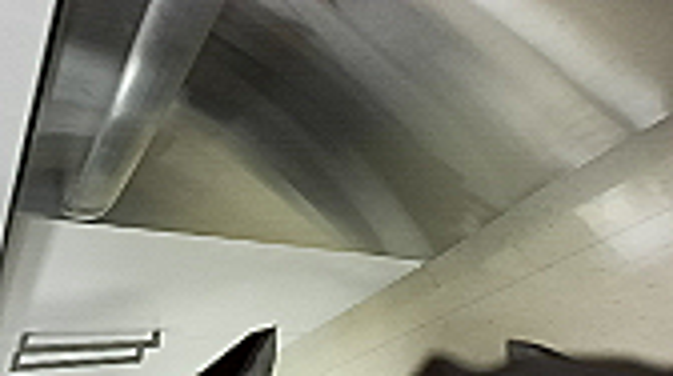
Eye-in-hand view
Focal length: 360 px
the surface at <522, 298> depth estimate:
75.2 centimetres
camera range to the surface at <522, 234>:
77.4 centimetres
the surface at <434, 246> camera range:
76.0 centimetres
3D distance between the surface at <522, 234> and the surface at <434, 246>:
19.4 centimetres
